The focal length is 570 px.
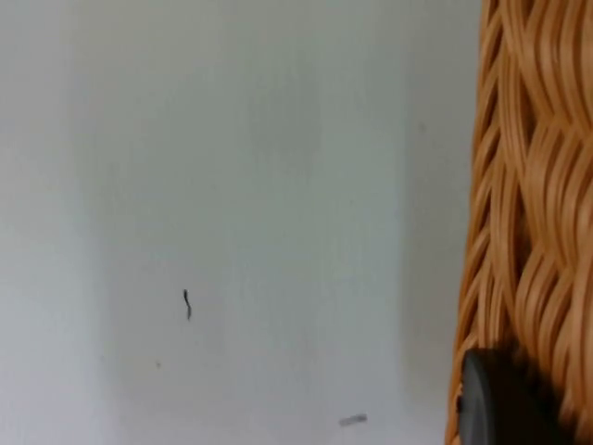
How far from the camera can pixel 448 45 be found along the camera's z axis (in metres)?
0.241

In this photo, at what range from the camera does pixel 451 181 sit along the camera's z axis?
251 millimetres

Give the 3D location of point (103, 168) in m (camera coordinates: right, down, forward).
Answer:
(-0.072, -0.024, 0.210)

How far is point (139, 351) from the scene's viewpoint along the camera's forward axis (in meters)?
0.228

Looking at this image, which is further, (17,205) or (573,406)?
(17,205)

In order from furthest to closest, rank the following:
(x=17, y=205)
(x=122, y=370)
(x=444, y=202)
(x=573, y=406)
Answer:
(x=444, y=202), (x=122, y=370), (x=17, y=205), (x=573, y=406)

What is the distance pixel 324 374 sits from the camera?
0.849 feet

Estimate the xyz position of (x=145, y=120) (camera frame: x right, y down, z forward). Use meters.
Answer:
(-0.057, -0.041, 0.210)

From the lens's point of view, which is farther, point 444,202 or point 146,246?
point 444,202

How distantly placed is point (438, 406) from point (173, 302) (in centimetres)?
14.2

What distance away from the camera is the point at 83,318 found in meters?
0.218

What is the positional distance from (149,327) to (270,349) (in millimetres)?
52

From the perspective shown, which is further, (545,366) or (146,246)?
(146,246)

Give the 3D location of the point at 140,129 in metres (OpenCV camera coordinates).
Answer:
(-0.059, -0.038, 0.211)

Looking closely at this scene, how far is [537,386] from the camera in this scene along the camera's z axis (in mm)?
103

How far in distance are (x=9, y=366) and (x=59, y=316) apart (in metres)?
0.025

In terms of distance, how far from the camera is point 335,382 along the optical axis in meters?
0.261

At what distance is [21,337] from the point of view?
8.36 inches

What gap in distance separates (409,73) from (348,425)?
0.161 meters

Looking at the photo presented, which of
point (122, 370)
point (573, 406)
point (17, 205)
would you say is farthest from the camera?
point (122, 370)

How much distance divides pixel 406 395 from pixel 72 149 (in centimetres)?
18.4

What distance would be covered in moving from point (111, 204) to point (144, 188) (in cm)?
1.3

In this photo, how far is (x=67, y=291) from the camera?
0.214m
